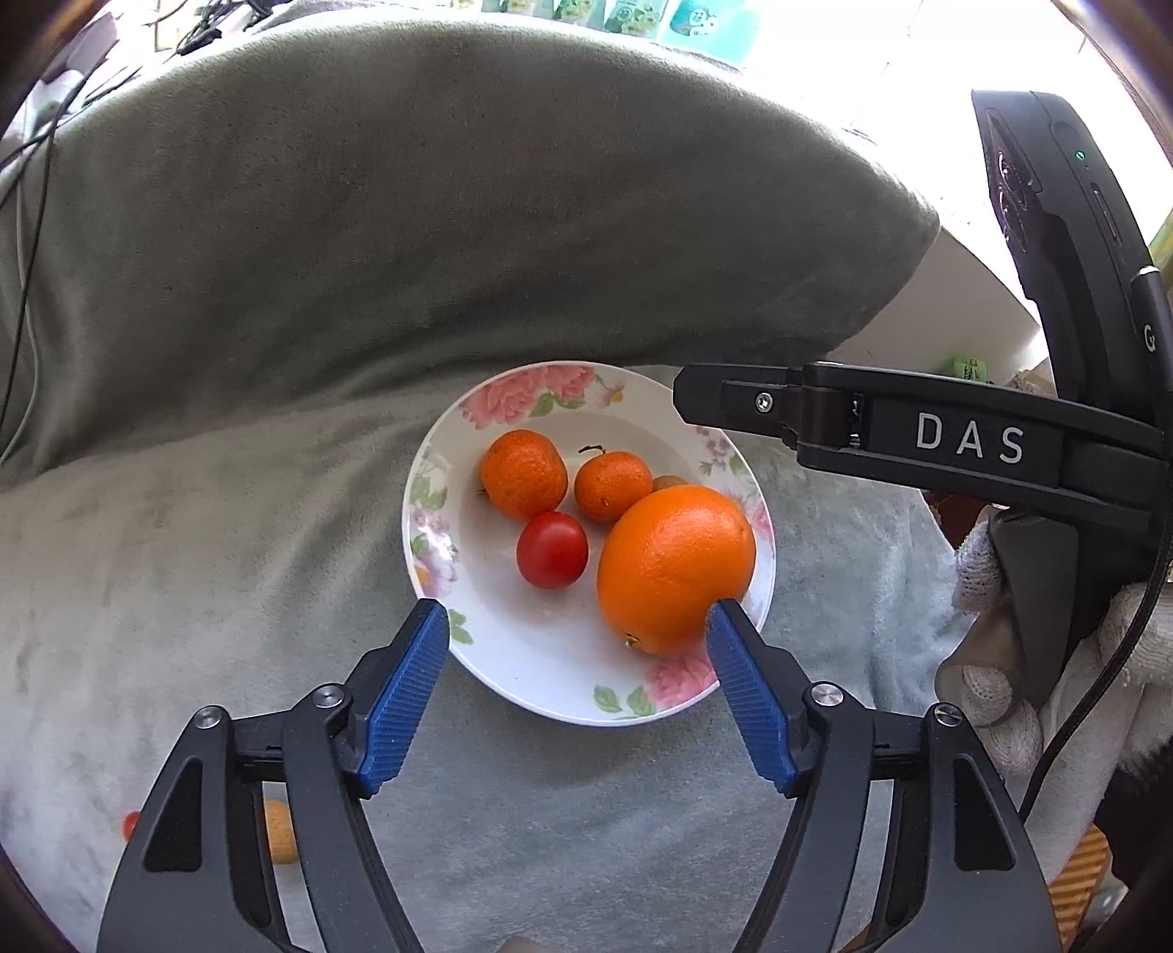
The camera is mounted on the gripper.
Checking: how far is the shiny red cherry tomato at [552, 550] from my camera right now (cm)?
18.6cm
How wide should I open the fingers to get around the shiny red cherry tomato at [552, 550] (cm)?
3.1cm
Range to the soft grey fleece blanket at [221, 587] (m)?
0.159m
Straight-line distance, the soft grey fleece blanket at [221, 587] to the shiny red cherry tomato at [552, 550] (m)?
0.160m
